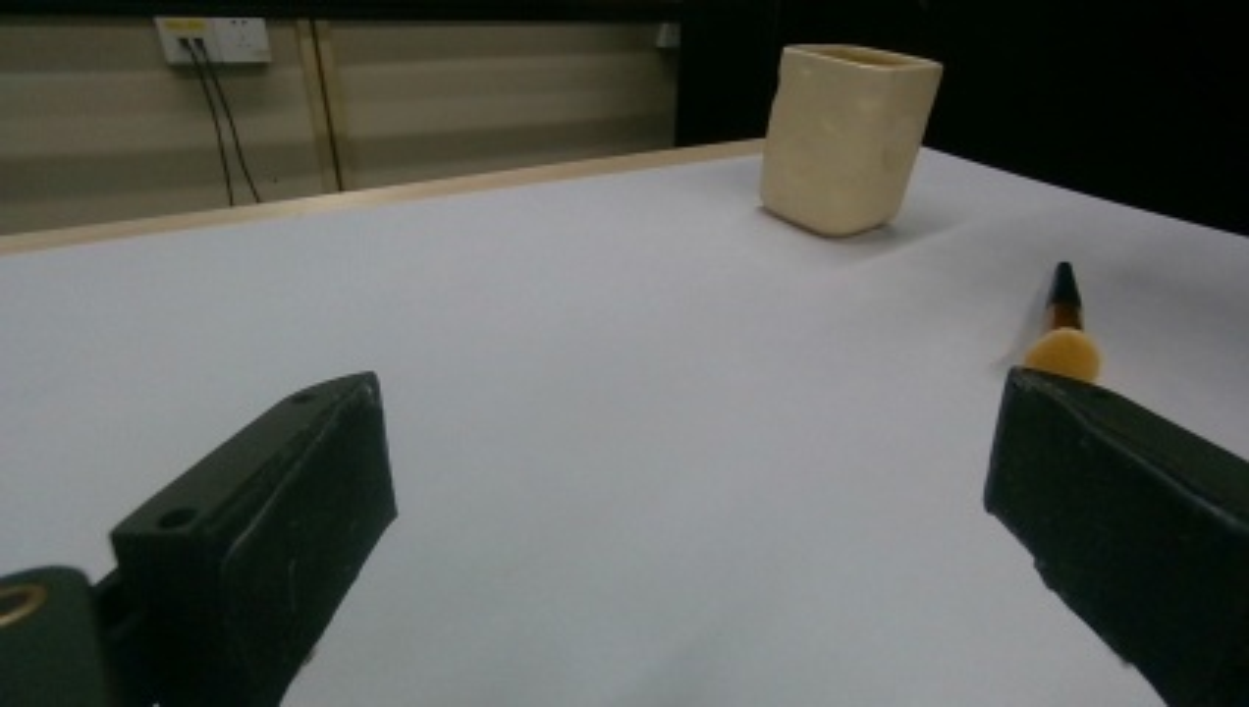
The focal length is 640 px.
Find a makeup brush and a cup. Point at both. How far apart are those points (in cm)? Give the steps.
Makeup brush: pixel (1064, 354), depth ≈ 28.2 cm
Cup: pixel (855, 95), depth ≈ 37.6 cm
Difference in the image plane ≈ 16.4 cm
Depth difference = 37.6 - 28.2 = 9.4 cm
Distance = sqrt(difference in the image plane^2 + depth difference^2) = sqrt(16.4^2 + 9.4^2) = 18.9 cm
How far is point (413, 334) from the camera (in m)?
0.293
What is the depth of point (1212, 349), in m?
0.339
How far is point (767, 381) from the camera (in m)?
0.281
